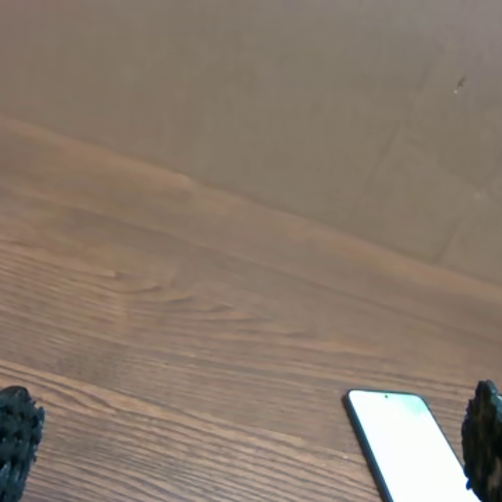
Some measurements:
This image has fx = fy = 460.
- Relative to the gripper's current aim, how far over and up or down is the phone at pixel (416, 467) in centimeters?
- Right: 11.1 centimeters and down: 20.3 centimeters.
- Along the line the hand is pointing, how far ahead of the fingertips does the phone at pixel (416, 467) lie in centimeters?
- 14.7 centimeters.
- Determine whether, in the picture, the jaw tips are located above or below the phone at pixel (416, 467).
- Above.
